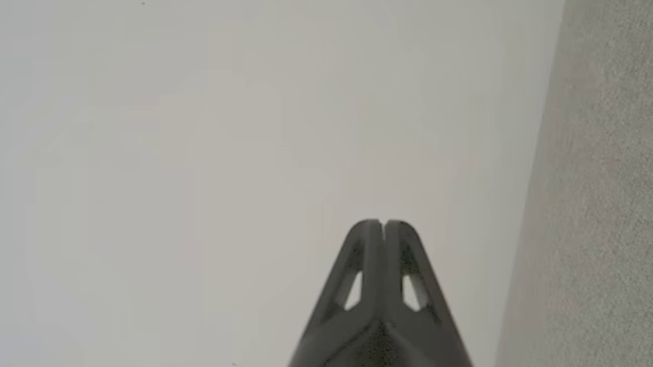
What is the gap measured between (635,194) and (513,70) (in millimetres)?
346

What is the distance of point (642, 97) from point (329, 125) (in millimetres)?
380

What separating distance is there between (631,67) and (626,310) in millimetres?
114

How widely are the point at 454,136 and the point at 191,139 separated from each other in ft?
0.924

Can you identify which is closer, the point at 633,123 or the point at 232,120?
the point at 633,123

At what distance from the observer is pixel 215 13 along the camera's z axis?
54.7 cm

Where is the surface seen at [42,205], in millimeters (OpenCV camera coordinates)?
(-311, 23, 650)

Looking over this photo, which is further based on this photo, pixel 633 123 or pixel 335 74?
pixel 335 74

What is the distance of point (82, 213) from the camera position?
0.656 m

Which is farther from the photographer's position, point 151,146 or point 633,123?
point 151,146

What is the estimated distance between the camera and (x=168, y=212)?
655 millimetres

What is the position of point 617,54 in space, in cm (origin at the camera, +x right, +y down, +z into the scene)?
(14.4, -6.4, 26.2)

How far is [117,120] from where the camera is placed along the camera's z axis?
0.602 meters

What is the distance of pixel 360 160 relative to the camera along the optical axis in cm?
60.9

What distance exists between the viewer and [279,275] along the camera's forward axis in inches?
26.80

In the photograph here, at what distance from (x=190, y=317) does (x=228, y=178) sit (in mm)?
205

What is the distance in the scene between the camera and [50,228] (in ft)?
2.182

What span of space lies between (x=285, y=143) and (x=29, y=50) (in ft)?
0.874

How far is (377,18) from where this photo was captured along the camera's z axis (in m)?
0.542

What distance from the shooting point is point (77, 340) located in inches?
29.22

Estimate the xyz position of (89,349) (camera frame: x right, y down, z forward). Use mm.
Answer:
(-295, 207, 750)
